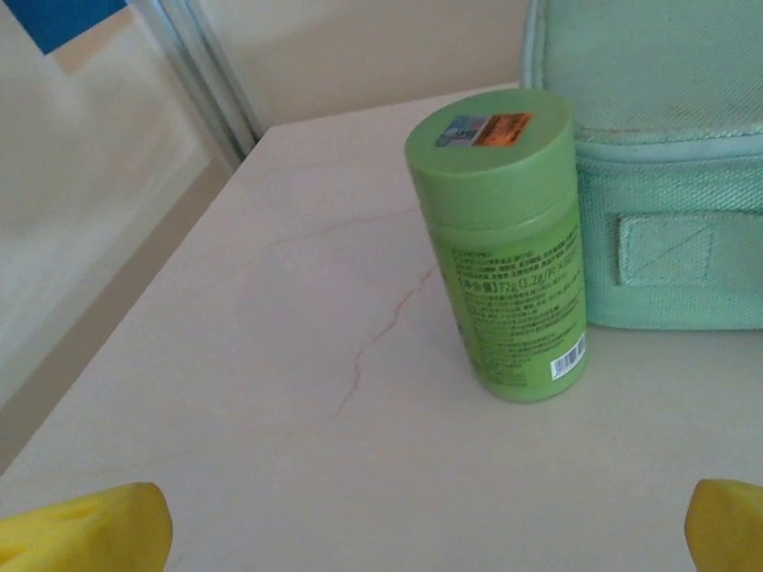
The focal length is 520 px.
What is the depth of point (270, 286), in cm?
31.3
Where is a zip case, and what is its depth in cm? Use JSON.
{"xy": [706, 198], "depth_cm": 16.2}
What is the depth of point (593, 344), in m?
0.217
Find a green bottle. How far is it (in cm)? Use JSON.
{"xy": [502, 252], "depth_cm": 15.4}
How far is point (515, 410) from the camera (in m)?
0.207
